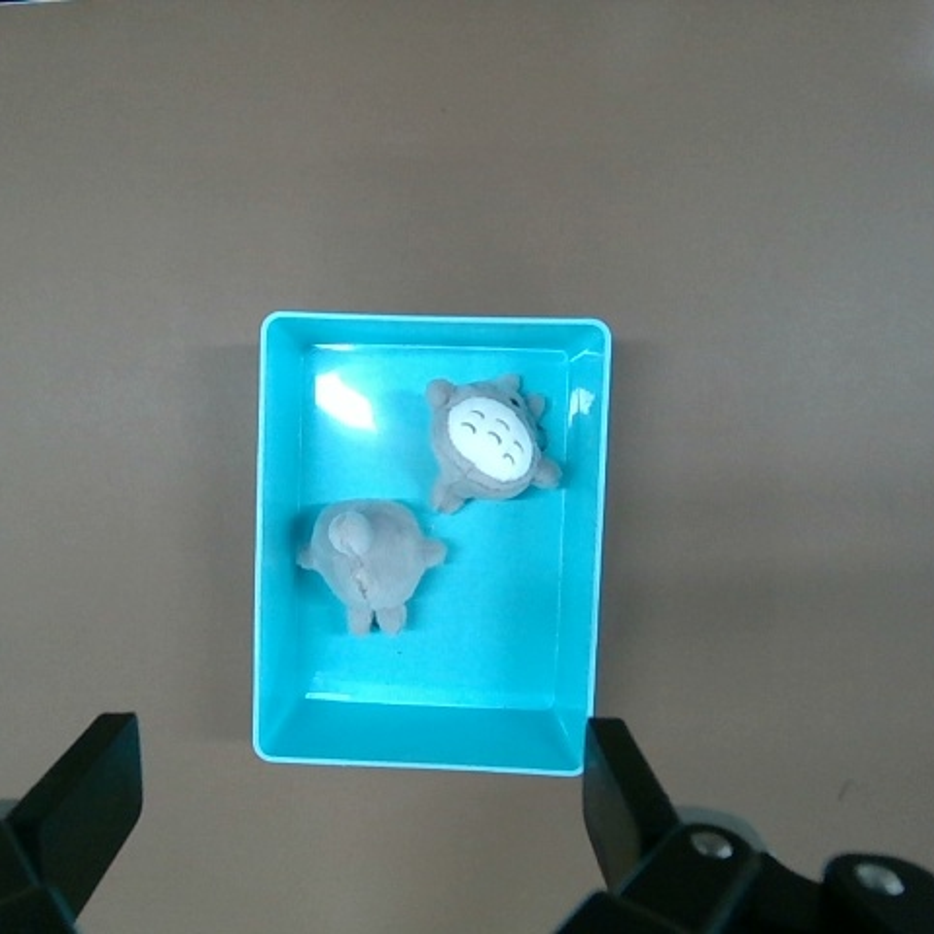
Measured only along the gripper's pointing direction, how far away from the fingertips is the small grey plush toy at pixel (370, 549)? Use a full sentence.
The axial distance from the jaws to the small grey plush toy at pixel (370, 549) is 15.3 inches.
